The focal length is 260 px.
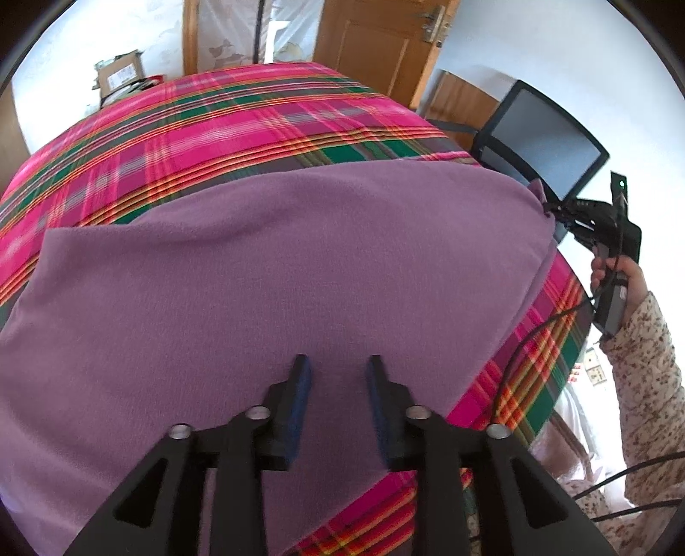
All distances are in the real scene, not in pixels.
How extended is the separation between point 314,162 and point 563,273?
29.5 centimetres

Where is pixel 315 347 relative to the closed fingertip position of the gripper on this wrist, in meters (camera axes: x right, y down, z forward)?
(-0.012, -0.009, -0.007)

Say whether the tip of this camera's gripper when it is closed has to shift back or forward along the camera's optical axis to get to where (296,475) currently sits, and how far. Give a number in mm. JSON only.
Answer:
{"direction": "back", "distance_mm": 36}

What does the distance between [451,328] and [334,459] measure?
95 mm

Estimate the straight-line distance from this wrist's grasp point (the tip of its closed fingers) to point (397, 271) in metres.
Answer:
0.06

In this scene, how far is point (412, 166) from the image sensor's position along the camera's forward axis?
0.20 meters

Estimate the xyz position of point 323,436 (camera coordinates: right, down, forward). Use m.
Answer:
(-0.008, 0.064, 0.105)

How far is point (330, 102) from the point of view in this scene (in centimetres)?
30.3

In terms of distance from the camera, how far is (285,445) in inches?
2.56

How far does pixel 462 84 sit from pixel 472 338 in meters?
1.19

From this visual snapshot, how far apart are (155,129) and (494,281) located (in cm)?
39.6

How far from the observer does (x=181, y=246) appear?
4.97 inches

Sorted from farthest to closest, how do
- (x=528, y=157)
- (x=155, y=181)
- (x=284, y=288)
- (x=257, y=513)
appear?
(x=528, y=157), (x=155, y=181), (x=284, y=288), (x=257, y=513)

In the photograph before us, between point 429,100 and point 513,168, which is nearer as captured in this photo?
point 513,168

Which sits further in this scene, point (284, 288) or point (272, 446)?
point (284, 288)

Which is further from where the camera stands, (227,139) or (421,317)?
(227,139)

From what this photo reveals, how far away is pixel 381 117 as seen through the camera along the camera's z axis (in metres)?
0.30

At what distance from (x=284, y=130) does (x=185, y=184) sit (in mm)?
126

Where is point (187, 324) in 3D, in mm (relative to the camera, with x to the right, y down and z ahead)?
(-76, 15, 114)

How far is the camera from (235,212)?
138mm

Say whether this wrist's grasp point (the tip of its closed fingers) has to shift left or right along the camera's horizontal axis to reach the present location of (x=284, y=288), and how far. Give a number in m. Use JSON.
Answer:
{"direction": "left", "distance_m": 0.029}

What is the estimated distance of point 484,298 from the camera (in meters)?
0.16

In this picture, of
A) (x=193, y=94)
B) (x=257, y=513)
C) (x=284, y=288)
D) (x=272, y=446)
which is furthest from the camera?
(x=193, y=94)

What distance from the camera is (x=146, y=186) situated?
172mm

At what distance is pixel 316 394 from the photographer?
0.11m

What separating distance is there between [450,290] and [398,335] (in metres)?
0.05

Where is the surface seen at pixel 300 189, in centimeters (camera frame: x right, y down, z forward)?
(-2.6, -6.6, 15.6)
